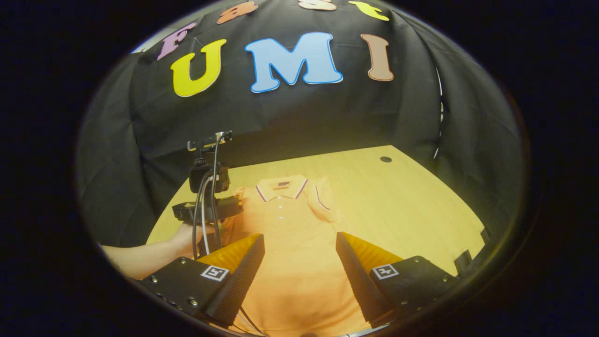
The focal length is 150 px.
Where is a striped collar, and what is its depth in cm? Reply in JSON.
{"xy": [269, 191], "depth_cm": 47.4}
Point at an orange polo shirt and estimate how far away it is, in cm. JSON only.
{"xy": [298, 282], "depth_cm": 21.7}
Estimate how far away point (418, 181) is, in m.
0.421
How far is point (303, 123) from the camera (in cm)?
57.5
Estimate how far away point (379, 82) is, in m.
0.460
